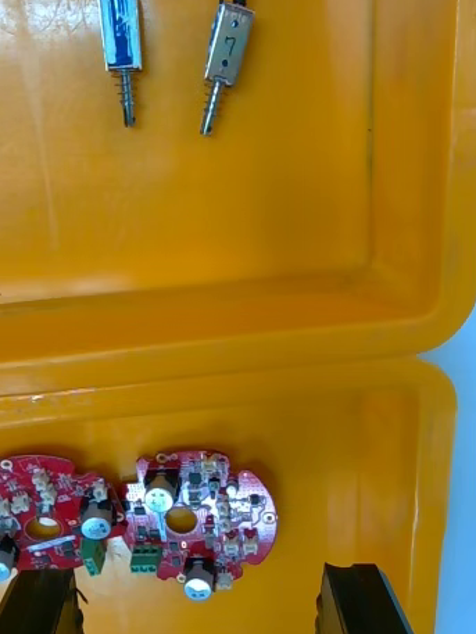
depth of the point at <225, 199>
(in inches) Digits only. 10.3
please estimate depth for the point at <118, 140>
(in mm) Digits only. 246
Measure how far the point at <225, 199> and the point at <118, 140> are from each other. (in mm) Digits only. 56
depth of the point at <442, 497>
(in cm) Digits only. 25.0
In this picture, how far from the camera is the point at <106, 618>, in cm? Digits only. 33.1
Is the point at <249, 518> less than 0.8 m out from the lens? Yes
